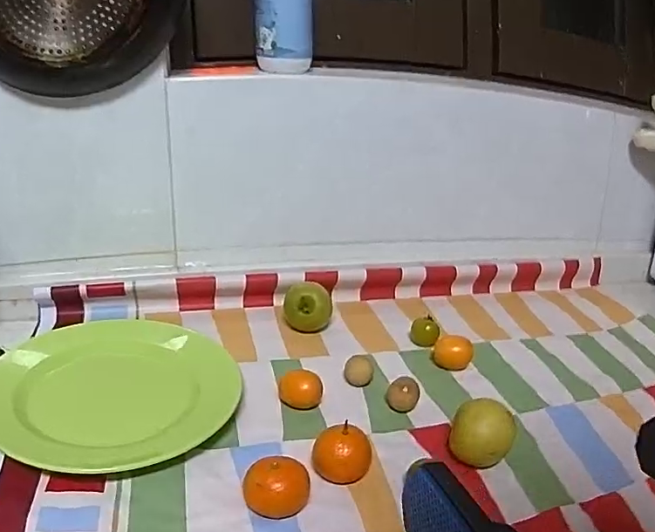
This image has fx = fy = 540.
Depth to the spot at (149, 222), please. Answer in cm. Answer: 53.8
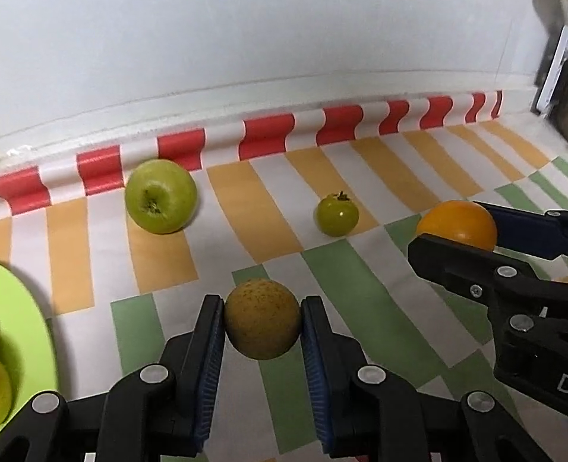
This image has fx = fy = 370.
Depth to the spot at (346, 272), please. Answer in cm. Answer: 23.3
